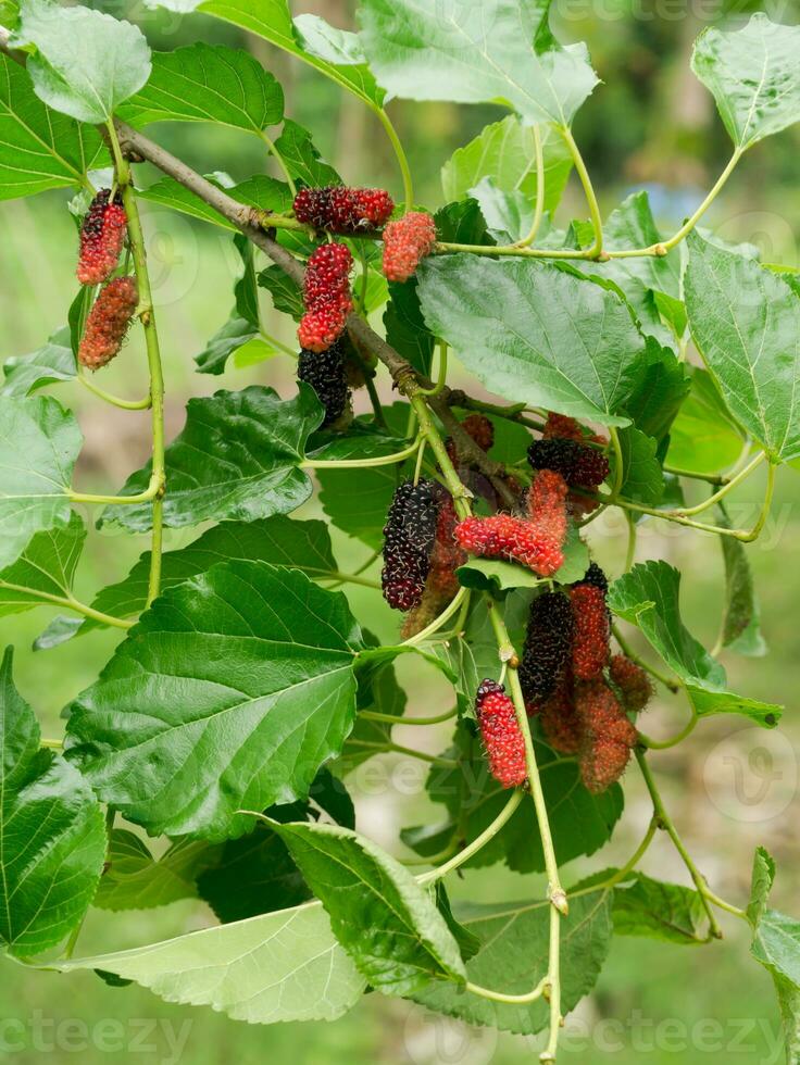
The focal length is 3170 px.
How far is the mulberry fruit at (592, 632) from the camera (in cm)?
72.0
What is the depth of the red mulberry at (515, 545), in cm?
69.6
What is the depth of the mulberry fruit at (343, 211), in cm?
71.2
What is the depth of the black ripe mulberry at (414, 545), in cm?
71.1
